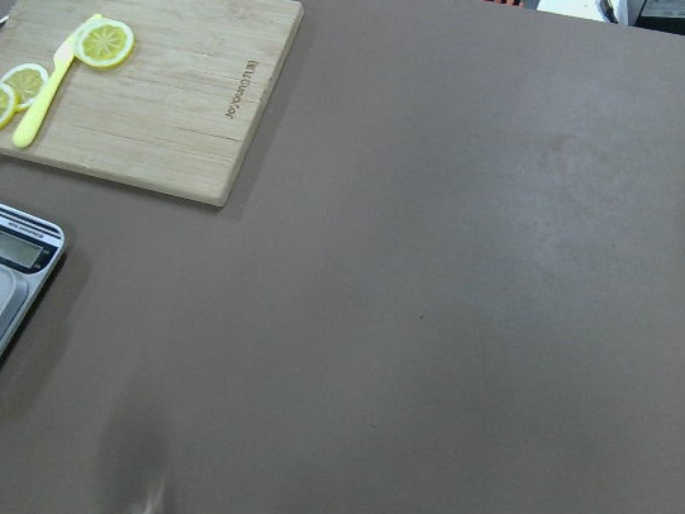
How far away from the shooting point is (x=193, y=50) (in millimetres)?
605

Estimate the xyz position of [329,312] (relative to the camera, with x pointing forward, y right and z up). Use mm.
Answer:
(500, -11, -47)

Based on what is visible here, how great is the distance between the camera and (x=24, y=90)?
0.609 m

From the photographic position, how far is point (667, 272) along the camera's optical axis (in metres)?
0.472

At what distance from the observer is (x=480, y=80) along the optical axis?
0.563 meters

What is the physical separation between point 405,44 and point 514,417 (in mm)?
373

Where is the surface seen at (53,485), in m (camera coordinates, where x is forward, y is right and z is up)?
(0.480, -0.232, -0.184)

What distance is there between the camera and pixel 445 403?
460 millimetres

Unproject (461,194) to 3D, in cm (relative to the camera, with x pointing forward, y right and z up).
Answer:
(52.3, 10.7, 5.6)

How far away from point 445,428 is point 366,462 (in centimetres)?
6.6

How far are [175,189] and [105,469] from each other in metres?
0.246

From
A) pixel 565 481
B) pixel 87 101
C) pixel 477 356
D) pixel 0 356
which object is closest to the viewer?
pixel 565 481

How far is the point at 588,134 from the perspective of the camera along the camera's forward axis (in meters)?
0.526

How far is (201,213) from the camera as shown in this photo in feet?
1.813

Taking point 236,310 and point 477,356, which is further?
point 236,310

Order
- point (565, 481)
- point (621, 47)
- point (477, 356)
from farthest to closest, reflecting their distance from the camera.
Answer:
point (621, 47)
point (477, 356)
point (565, 481)

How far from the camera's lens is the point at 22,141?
1.913 ft

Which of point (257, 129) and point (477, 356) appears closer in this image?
point (477, 356)

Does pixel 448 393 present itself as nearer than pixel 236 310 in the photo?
Yes

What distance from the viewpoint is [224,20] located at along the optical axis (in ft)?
2.012

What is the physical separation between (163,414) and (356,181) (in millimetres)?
261

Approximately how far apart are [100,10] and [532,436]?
610 millimetres

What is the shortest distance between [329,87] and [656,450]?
0.426 metres
